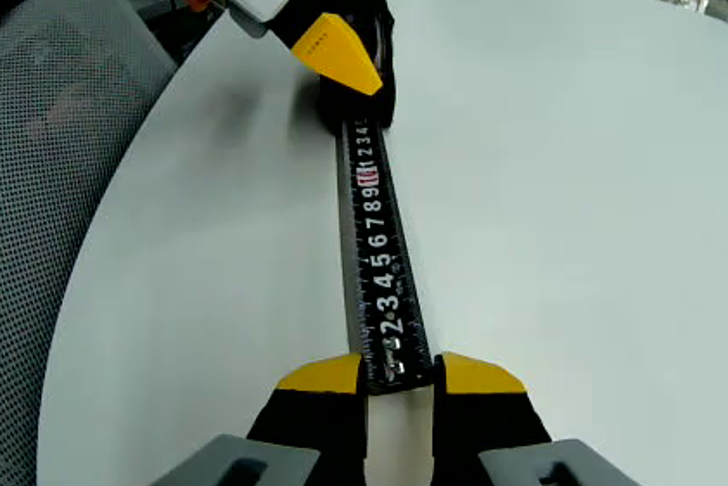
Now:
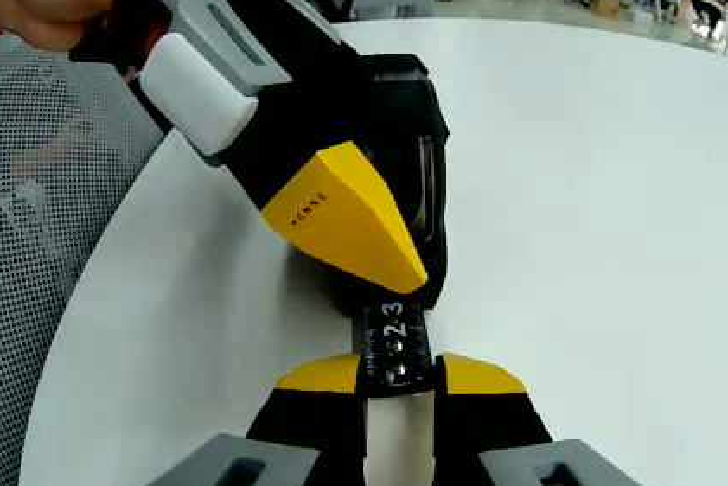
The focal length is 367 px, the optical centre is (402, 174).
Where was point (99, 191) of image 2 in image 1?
[130, 107]
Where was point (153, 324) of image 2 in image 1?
[191, 170]
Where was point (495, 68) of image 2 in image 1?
[444, 6]
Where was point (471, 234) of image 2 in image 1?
[419, 97]
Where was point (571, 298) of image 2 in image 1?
[491, 128]
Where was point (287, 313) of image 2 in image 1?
[294, 146]
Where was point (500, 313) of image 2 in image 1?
[440, 135]
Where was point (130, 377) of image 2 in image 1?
[173, 206]
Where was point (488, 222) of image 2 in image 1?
[432, 91]
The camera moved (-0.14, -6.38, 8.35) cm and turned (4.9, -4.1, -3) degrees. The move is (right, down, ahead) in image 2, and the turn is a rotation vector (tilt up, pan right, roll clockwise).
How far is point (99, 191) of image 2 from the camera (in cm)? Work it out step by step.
Same point in image 1: (130, 107)
Lens distortion: too large to triangulate
Depth ≈ 20.7 cm
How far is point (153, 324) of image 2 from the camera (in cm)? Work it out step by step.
Same point in image 1: (191, 170)
Lens distortion: too large to triangulate
Depth ≈ 13.8 cm
